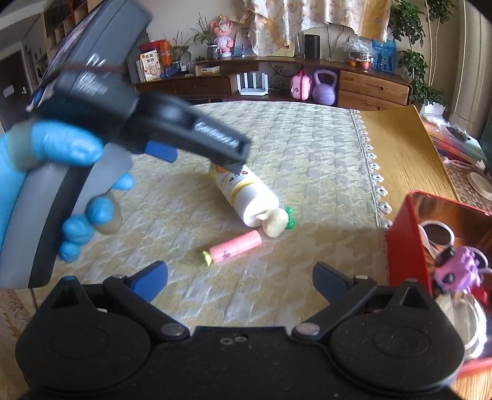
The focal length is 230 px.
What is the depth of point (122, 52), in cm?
8.7
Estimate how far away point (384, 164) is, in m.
0.339
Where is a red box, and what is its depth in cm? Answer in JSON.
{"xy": [409, 246], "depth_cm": 16.2}
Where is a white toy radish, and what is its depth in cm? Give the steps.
Location: (277, 223)
Opposite edges: (272, 209), (281, 232)
Apparent span = √((281 − 272)² + (232 − 209)²) = 25 px
Actual span ≈ 2.6 cm
Distance from the camera = focal length × actual span ÷ apparent span = 230 × 2.6 ÷ 25 = 23.9 cm
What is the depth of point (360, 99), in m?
1.283
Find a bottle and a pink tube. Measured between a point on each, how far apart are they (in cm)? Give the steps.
Bottle: at (246, 194), depth ≈ 23.7 cm
Pink tube: at (237, 251), depth ≈ 22.7 cm
Gap in the image plane ≈ 5.8 cm
Depth gap = 23.7 − 22.7 = 1.0 cm
Distance = √(gap in the image plane² + depth gap²) = √(5.8² + 1.0²) = 5.9 cm
